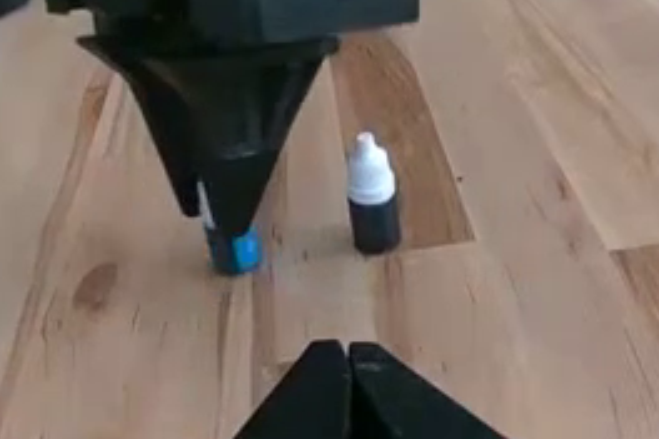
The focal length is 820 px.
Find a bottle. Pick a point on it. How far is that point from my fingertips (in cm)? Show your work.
Where the fingertips would meet: pixel (340, 374), depth ≈ 10.9 cm
Bottle: pixel (370, 178), depth ≈ 30.3 cm
Ahead = object depth - fingertip depth = 30.3 - 10.9 = 19.4 cm
Right of the fingertips ≈ 3.0 cm
Down from the fingertips ≈ -3.9 cm
Total distance = √(ahead² + right² + down²) = √(19.4² + 3.0² + (-3.9)²) = 20.0 cm
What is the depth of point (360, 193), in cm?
30.6
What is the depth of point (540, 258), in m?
0.301
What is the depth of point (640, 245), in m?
0.295
